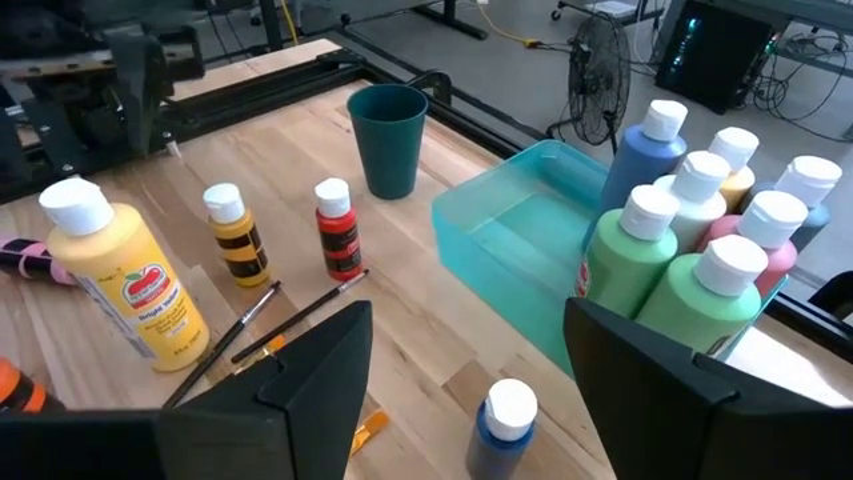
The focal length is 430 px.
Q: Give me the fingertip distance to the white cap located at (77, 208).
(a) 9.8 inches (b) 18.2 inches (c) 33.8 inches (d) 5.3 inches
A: (a) 9.8 inches
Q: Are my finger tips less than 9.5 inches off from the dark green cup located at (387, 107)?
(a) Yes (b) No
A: (b) No
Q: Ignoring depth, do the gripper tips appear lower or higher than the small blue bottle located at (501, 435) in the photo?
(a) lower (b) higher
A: (b) higher
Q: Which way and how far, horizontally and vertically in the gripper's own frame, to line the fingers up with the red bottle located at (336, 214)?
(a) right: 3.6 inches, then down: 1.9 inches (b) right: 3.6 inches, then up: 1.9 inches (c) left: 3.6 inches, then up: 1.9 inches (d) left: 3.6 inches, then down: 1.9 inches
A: (d) left: 3.6 inches, then down: 1.9 inches
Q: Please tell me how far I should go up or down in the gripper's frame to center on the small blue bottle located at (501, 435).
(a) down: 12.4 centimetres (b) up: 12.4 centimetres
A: (a) down: 12.4 centimetres
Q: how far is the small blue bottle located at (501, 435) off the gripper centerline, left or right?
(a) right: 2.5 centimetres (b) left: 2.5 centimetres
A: (a) right: 2.5 centimetres
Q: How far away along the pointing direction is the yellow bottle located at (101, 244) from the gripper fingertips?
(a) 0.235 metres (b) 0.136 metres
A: (b) 0.136 metres
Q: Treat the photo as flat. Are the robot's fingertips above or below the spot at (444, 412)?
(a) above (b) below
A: (a) above
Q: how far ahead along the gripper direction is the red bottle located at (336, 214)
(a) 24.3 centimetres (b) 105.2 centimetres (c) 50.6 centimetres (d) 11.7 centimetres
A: (a) 24.3 centimetres
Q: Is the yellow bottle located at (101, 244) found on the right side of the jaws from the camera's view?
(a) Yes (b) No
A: (b) No
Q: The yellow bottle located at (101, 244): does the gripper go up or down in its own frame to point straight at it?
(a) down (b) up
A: (a) down
